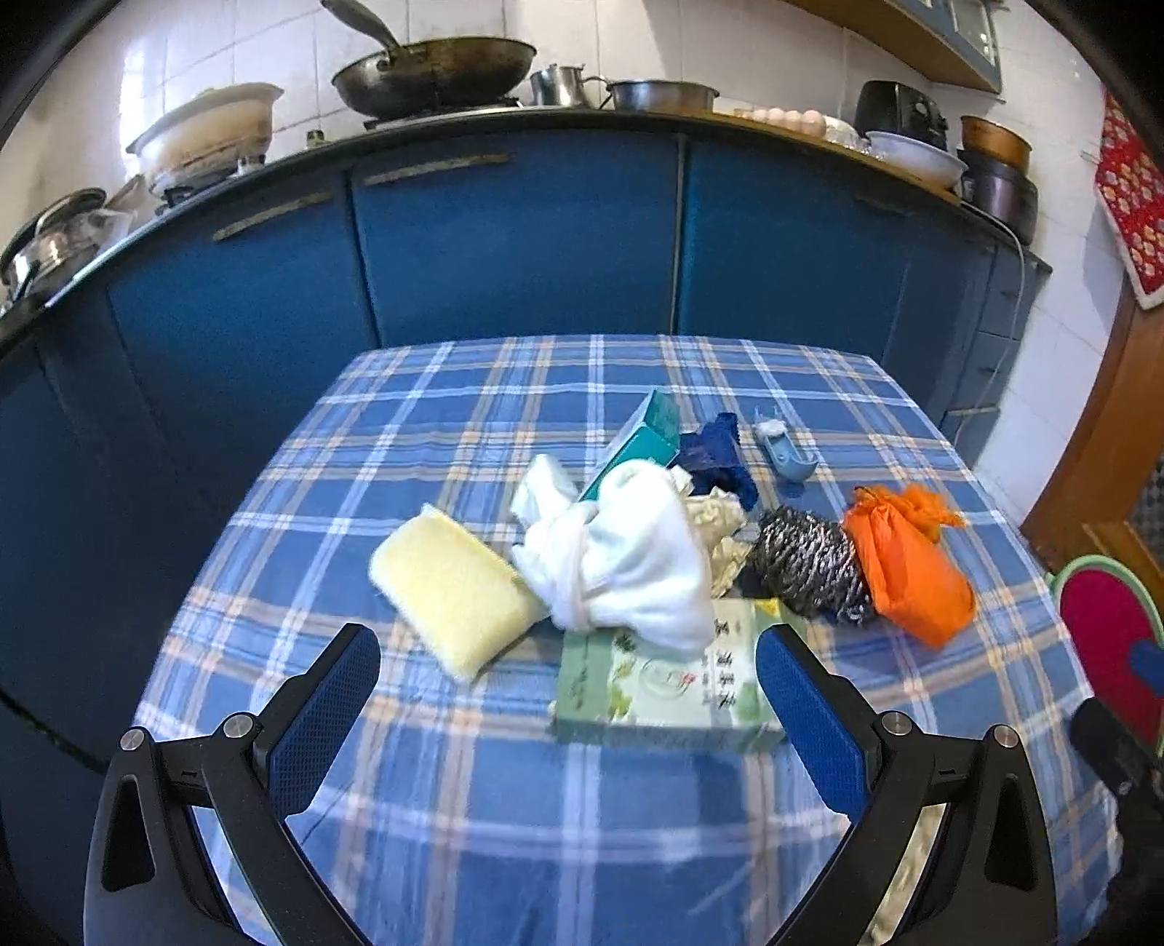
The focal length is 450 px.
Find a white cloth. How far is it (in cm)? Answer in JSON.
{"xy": [624, 559], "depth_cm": 13.5}
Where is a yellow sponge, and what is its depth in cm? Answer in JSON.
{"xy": [466, 602], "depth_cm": 17.9}
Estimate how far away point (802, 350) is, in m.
0.409
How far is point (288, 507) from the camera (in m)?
0.261
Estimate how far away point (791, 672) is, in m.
0.086
